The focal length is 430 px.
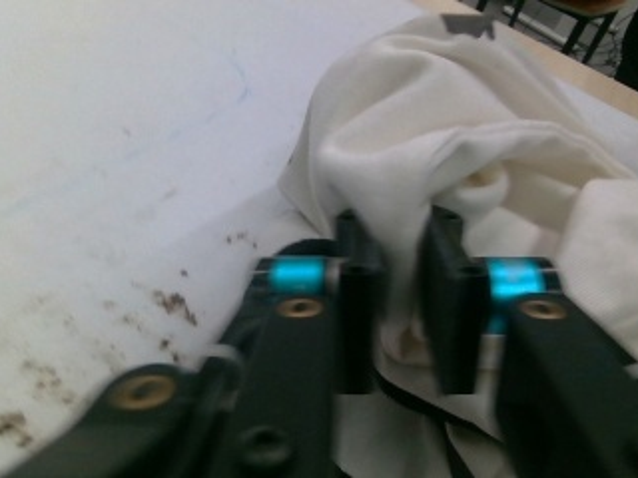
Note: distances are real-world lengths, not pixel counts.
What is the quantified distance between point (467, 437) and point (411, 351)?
27 millimetres

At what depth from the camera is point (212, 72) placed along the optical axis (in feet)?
0.73

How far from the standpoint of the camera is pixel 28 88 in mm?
189

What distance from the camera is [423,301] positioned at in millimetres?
97

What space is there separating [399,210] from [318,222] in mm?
65

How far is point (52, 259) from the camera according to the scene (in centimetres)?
13.8

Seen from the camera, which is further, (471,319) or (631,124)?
(631,124)

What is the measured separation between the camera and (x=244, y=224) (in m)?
0.16

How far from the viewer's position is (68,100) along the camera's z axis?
0.19 meters

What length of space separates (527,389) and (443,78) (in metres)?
0.09

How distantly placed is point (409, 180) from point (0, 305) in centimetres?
11.6

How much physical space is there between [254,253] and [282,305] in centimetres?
8.1

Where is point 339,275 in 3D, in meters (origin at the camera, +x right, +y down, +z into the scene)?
(0.004, 0.007, 0.082)

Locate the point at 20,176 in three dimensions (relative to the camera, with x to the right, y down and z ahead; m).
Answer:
(-0.102, -0.022, 0.158)

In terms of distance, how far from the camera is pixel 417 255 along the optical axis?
0.10m

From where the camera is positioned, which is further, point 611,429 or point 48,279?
point 48,279

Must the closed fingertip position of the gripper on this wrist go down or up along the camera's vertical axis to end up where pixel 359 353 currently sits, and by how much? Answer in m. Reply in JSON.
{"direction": "down", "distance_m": 0.021}

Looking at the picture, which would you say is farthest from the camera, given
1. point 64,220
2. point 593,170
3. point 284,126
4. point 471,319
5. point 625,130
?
point 625,130

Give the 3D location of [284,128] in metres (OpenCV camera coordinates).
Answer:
(-0.016, -0.051, 0.203)

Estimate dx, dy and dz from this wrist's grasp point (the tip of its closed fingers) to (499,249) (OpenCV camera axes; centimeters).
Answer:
(2.9, 0.1, 0.3)

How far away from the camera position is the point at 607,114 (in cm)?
28.4

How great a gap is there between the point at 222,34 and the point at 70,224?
15.4 centimetres

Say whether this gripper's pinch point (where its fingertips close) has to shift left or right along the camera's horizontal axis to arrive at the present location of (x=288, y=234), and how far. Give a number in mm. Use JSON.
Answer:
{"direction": "left", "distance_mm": 31}

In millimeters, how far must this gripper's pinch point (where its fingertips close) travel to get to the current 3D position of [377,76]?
49

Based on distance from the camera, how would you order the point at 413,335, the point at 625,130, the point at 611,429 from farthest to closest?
the point at 625,130
the point at 413,335
the point at 611,429

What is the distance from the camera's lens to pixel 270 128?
7.92 inches

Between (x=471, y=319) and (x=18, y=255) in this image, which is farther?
(x=18, y=255)
